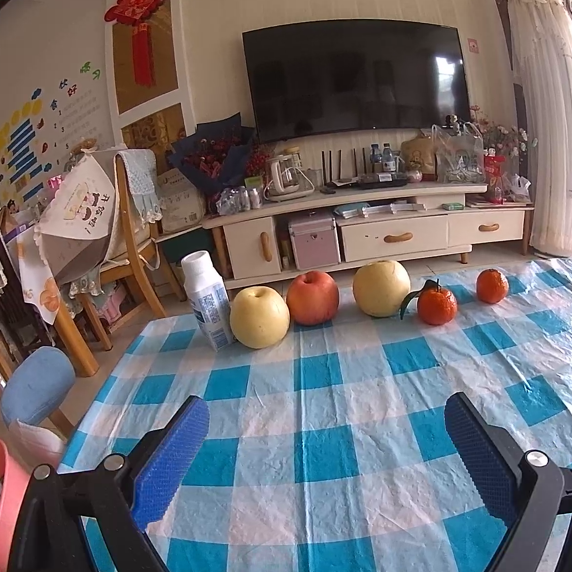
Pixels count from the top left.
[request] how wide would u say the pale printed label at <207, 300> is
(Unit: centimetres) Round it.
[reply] 5 centimetres
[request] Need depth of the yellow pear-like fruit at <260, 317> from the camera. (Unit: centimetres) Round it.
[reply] 36 centimetres
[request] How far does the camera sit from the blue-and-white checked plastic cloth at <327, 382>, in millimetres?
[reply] 327 millimetres
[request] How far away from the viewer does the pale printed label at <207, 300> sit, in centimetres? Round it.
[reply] 36 centimetres
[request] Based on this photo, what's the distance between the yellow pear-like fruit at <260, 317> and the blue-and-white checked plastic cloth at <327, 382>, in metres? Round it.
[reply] 0.12 metres
